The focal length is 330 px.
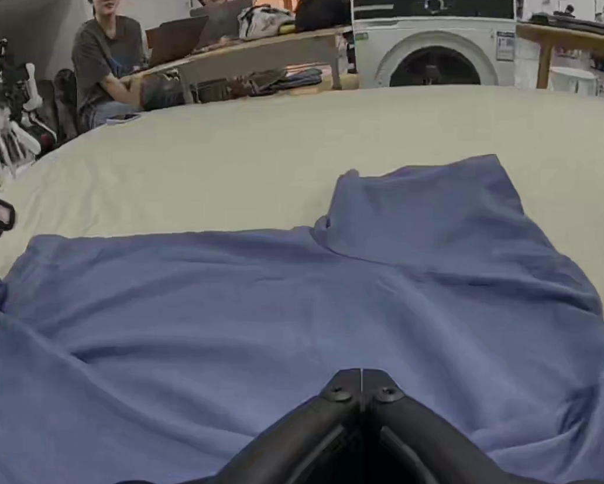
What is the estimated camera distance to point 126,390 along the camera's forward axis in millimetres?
195

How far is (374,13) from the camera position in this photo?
3.145 feet

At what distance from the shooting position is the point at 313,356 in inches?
7.69

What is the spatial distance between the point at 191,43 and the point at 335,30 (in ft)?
2.459

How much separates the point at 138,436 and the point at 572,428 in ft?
0.823

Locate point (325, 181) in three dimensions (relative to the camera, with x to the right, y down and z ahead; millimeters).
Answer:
(28, -74, 404)

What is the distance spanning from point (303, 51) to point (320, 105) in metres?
0.532

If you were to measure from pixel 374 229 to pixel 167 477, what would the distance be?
242 millimetres

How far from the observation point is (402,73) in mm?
1076

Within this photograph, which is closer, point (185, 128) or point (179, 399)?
point (179, 399)

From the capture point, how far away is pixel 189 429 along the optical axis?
0.566 feet

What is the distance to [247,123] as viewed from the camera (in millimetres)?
725

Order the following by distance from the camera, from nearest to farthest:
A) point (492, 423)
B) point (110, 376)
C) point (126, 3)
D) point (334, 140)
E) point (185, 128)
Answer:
point (492, 423), point (110, 376), point (334, 140), point (185, 128), point (126, 3)

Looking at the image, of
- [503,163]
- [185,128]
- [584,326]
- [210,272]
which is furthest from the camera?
[185,128]

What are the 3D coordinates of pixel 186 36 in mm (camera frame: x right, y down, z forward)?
(-549, -890, 1249)

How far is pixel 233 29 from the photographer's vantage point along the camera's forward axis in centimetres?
134.0

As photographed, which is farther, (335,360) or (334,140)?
(334,140)

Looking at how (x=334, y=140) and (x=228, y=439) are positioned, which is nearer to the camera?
(x=228, y=439)

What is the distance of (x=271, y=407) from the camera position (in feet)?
0.576

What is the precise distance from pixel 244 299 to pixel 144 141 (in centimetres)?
71.7

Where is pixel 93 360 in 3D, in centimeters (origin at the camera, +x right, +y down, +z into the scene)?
(-16.3, 9.0, 21.7)

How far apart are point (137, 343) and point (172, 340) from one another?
30mm

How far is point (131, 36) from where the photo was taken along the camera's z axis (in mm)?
1483
